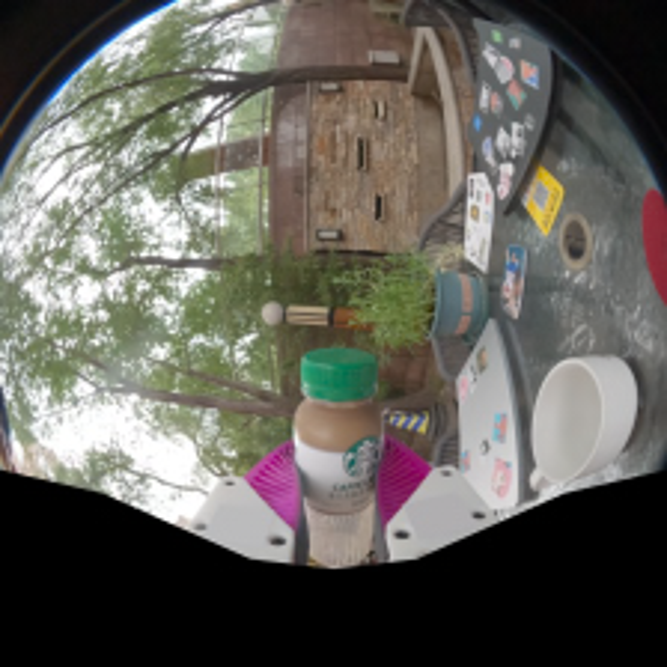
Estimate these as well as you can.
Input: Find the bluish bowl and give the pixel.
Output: (466, 305)
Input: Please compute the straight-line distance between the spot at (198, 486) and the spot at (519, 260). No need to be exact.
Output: About 17 feet apart.
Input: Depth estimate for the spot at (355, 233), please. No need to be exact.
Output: Maybe 11 feet.
